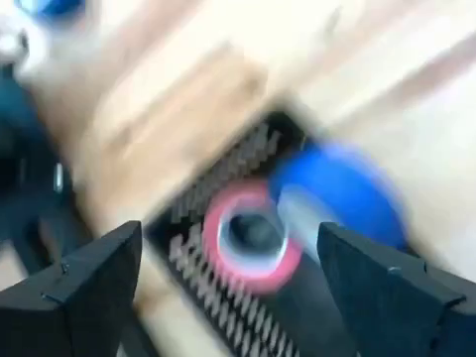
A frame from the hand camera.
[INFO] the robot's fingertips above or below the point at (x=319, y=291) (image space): above
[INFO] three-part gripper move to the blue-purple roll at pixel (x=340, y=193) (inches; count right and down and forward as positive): (2.0, -0.1, 1.3)
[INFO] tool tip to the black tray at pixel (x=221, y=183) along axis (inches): 3.8
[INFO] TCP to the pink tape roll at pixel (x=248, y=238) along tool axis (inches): 3.2
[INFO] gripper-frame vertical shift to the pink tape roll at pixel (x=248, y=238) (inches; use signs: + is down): 1.9
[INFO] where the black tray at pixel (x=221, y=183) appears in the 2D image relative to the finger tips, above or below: above
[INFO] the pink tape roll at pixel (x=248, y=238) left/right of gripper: right
